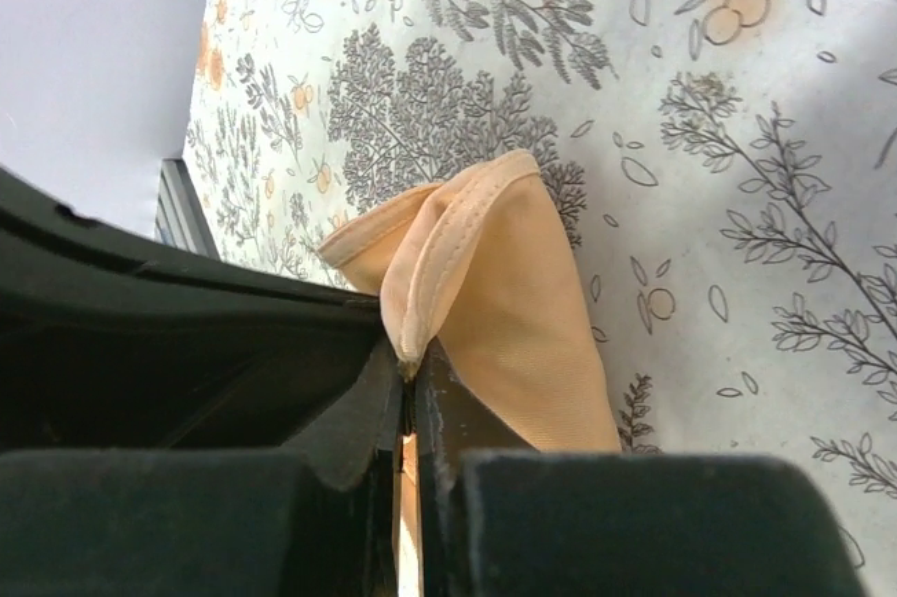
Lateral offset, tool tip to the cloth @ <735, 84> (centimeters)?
6.8 centimeters right, more or less.
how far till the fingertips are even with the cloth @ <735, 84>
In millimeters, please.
Still 28 millimeters.
